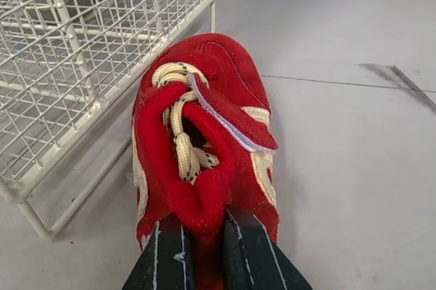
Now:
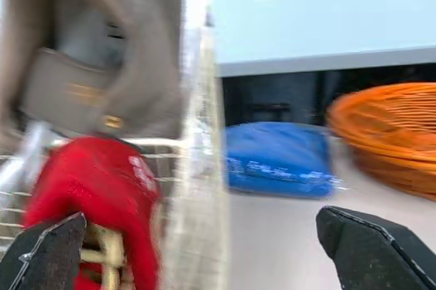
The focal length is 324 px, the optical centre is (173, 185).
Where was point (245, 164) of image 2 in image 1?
out of view
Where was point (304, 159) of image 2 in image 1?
out of view
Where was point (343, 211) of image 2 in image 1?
on the gripper
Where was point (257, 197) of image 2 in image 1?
out of view
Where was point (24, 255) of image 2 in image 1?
on the gripper
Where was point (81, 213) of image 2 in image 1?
on the gripper
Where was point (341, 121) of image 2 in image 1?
out of view
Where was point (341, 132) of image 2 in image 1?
out of view
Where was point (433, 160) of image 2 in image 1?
out of view
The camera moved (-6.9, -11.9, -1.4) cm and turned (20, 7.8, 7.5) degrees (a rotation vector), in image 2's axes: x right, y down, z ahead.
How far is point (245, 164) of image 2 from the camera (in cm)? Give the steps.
Match in image 1: out of view, so can't triangulate
Estimated depth ~ 42.0 cm
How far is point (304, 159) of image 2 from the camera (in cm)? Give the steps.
Match in image 1: out of view, so can't triangulate
Estimated depth ~ 41.1 cm
